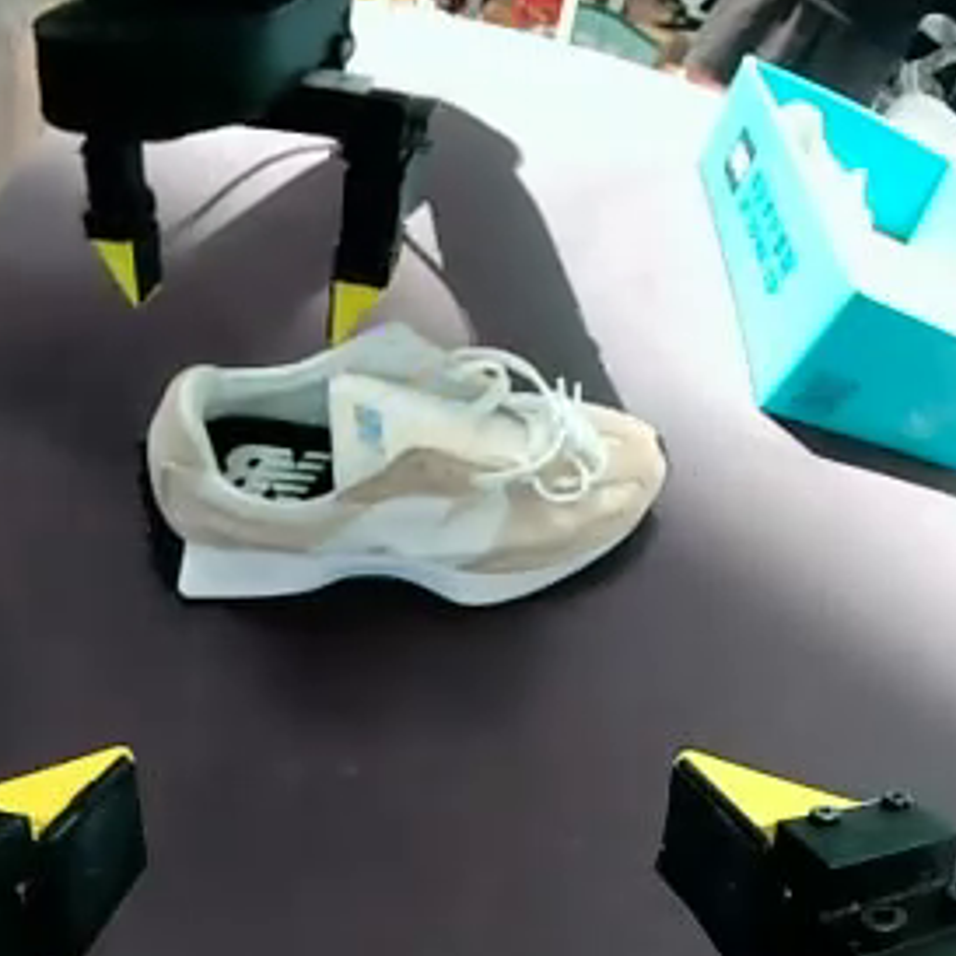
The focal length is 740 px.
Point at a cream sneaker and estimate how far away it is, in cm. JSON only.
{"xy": [428, 478], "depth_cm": 32.2}
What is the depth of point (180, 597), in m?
0.380
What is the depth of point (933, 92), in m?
2.576
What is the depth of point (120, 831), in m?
0.105
